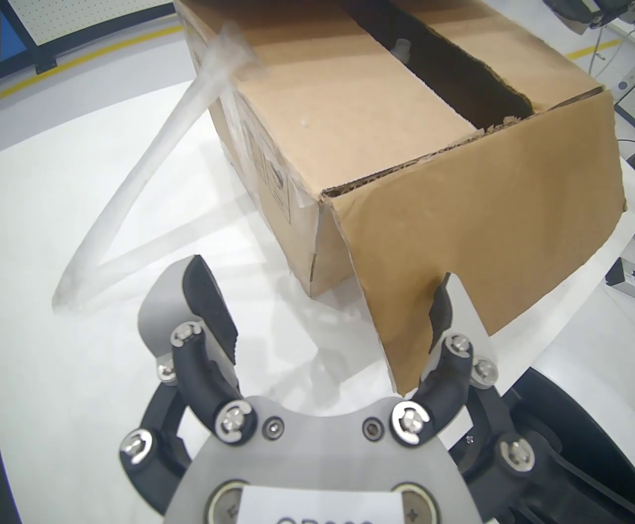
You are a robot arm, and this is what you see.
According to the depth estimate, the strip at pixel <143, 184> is 164 mm from the camera.
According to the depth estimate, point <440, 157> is 112 mm from the camera.
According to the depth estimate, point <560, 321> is 262 mm from the camera.
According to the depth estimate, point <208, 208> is 281 mm from the camera.
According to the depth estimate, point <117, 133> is 316 mm from the camera.
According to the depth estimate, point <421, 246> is 122 mm from the camera.
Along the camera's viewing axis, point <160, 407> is 73 mm out.
